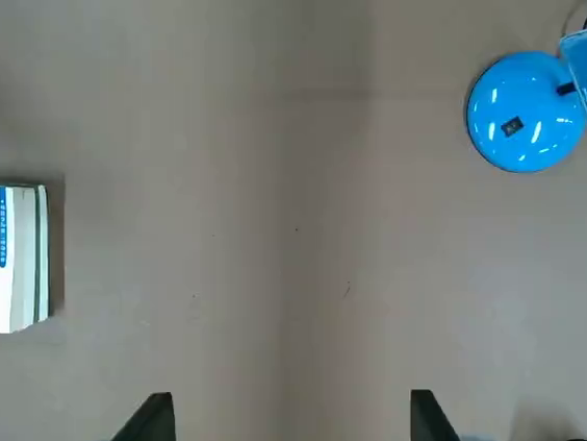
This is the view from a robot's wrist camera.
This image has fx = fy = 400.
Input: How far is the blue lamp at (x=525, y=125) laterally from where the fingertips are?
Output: 24.7 cm to the right
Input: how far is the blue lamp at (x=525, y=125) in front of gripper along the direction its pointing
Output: 33.0 cm
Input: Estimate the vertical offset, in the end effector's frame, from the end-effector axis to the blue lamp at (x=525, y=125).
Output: 16.4 cm up
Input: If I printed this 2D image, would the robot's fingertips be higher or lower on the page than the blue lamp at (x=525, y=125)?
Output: lower
